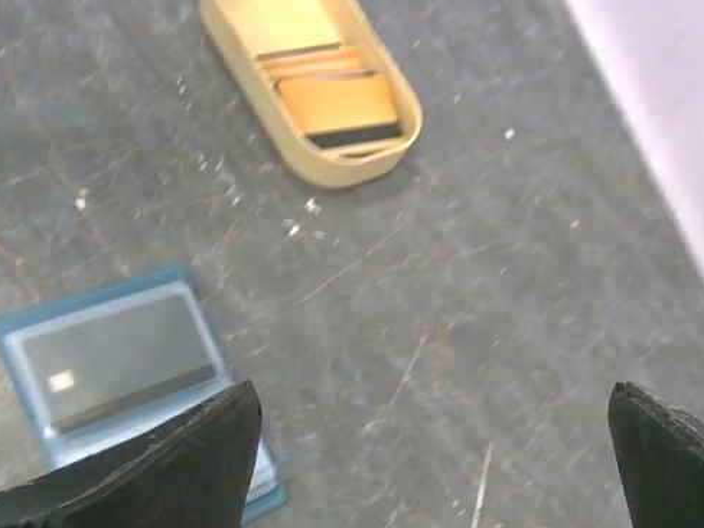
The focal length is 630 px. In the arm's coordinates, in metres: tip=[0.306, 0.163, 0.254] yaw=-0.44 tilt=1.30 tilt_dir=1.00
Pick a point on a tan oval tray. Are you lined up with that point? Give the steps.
Tan oval tray: at (270, 16)
Going straight down, the gripper lands at: (252, 500)
Gap right in the image ≈ -0.026 m, after correcting for the viewing angle (in raw pixels, the point is right of the landing spot)
Gap up in the image ≈ 0.357 m
Image right, in the arm's axes = (cos(yaw), sin(yaw)) = (cos(-0.44), sin(-0.44)) = (0.905, -0.426)
Image up, in the arm's axes = (-sin(yaw), cos(yaw)) = (0.426, 0.905)
Move = gap right × image right + gap up × image up = -0.026 × (0.905, -0.426) + 0.357 × (0.426, 0.905) = (0.129, 0.334) m
Target = tip + move = (0.306, 0.163) + (0.129, 0.334) = (0.435, 0.497) m
Distance to move = √(0.129² + 0.334²) = 0.358 m
Lined up (within 0.02 m)? 0.358 ≥ 0.02, so no
